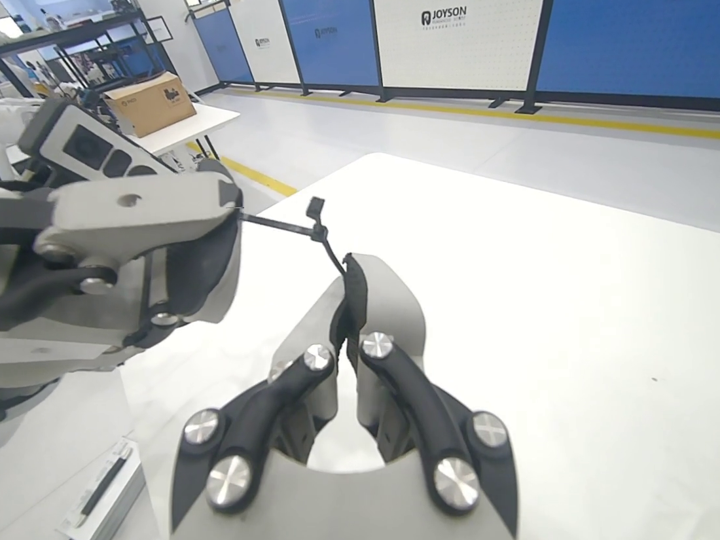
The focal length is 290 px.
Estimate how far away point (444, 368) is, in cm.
28.1
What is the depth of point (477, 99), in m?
2.336
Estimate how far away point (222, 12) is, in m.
3.584
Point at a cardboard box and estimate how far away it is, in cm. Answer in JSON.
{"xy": [146, 107], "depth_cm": 142.4}
